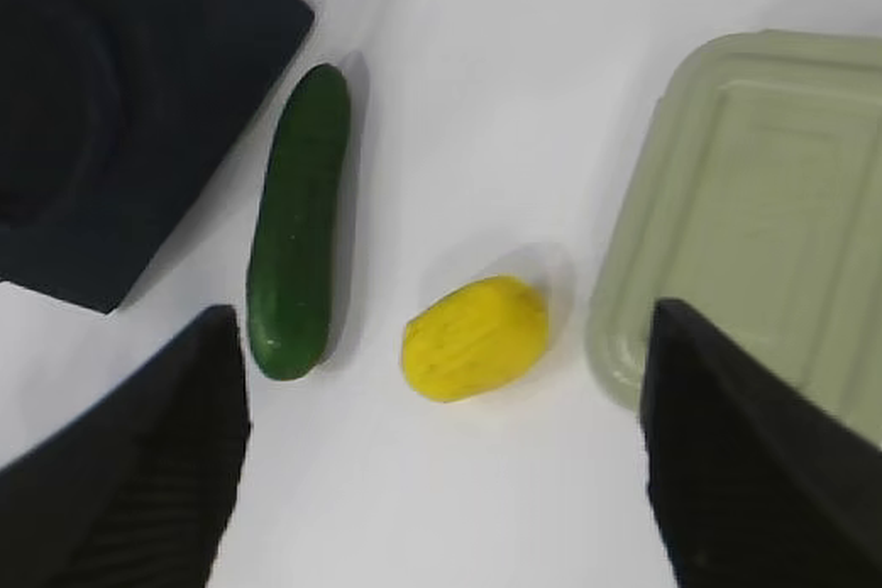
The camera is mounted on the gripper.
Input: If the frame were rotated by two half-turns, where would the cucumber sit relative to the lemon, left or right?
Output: Left.
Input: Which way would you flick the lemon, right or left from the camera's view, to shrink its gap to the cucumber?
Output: Left.
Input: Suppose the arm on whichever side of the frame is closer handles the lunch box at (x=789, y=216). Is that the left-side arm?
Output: No.
